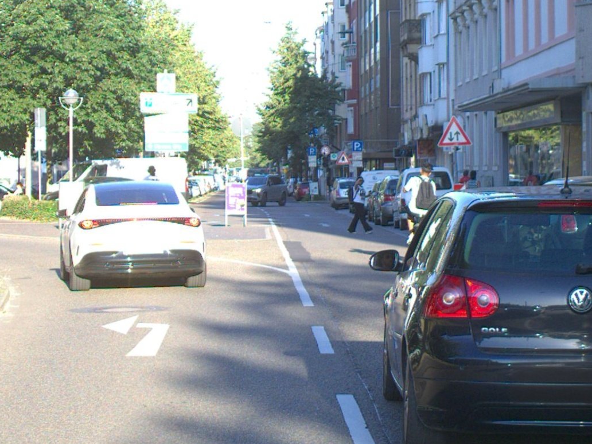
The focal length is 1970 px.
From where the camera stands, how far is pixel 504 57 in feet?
241

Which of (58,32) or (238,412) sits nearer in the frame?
(238,412)

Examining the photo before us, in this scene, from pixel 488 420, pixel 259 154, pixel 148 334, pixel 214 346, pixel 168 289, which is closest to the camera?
pixel 488 420

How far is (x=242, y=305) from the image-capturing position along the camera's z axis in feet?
74.4

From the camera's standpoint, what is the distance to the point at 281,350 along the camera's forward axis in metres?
17.1

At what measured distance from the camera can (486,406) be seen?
9.69 m

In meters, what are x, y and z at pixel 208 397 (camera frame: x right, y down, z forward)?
(-0.60, 1.20, 13.52)

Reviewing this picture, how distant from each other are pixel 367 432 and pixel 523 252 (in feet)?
7.72

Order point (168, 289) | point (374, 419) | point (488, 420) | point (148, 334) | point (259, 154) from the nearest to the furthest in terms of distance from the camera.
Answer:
point (488, 420), point (374, 419), point (148, 334), point (168, 289), point (259, 154)

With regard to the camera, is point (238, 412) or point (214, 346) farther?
point (214, 346)

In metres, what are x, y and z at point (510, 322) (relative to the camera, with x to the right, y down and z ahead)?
(1.06, 0.49, 9.75)

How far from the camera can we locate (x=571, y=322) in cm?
965

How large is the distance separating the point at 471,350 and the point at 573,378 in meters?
0.54

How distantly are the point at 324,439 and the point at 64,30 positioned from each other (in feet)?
184

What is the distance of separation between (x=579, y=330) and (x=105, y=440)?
10.3 ft

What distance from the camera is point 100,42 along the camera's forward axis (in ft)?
224

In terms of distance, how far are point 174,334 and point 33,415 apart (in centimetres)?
612

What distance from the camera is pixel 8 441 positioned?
1143 cm

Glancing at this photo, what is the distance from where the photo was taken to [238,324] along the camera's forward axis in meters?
20.0

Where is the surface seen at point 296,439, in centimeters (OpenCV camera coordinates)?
(0, 126, 1149)

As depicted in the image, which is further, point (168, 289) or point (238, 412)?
point (168, 289)

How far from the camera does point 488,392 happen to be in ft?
31.5

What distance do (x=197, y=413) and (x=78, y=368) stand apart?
3112 millimetres
